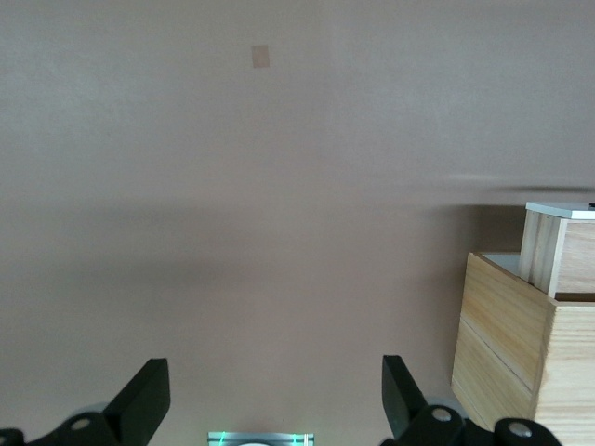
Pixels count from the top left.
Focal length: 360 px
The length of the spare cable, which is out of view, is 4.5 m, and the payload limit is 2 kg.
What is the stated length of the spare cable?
4.5 m
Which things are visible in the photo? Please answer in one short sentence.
Two black gripper fingers, light wooden box-like objects, a plain greyish-beige surface and a partly visible pale object with greenish edges are in view.
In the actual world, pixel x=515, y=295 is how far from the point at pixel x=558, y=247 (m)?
About 0.091 m.
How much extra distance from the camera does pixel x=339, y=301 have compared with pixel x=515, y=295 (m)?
About 0.146 m.
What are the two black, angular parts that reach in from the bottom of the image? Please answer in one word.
Fingers
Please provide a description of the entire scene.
The view is dominated by a plain greyish-beige surface with soft shadows and a small, slightly darker rectangular patch near the top. Light wooden box-like objects are stacked at the right edge, the upper one having a pale top. Two black gripper fingers extend into view at the bottom, with part of a pale object with greenish edges between them.
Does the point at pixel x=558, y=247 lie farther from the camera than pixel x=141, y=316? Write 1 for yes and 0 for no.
0
